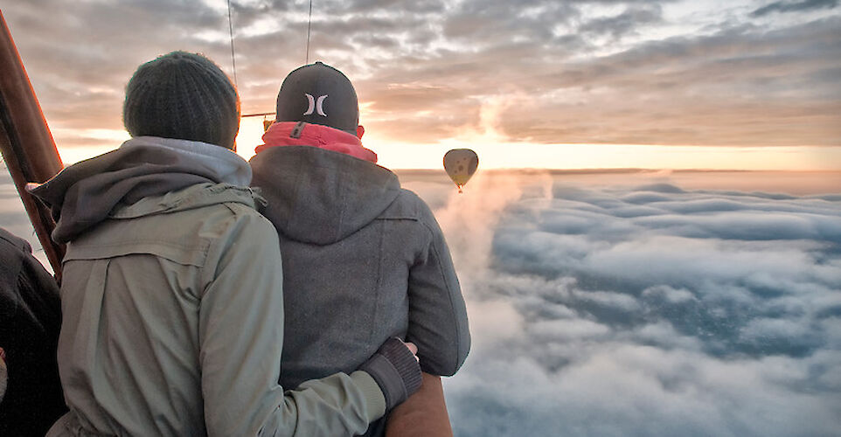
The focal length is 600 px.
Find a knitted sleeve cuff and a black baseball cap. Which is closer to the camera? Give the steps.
Knitted sleeve cuff: at (394, 371), depth ≈ 118.5 cm
Black baseball cap: at (319, 98), depth ≈ 140.5 cm
Comparison: 118.5 < 140.5
Answer: knitted sleeve cuff
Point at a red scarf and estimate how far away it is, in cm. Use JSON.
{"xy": [316, 140], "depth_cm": 122.8}
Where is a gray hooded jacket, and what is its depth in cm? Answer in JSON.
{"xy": [357, 265], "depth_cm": 119.2}
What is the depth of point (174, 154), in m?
0.924
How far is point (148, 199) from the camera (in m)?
0.902
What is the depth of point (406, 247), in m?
1.221
